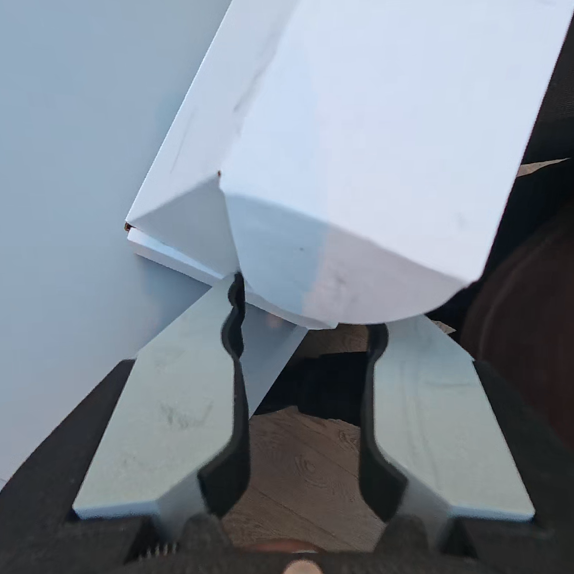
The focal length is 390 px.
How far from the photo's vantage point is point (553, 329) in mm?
236

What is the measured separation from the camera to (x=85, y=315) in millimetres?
207

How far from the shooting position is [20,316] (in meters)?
0.198

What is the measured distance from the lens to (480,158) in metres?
0.067

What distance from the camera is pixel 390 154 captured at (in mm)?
66

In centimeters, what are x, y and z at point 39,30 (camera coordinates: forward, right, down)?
(21.0, -12.1, -12.5)

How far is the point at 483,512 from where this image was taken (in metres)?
0.058

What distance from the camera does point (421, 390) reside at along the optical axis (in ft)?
0.267

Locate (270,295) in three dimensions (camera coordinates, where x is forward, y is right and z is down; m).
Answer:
(0.099, -0.004, 0.003)

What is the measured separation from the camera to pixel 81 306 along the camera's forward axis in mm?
207

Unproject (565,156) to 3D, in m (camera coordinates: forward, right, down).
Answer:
(0.234, 0.171, -0.078)

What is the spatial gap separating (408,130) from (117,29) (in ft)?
0.714

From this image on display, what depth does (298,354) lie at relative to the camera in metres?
1.036
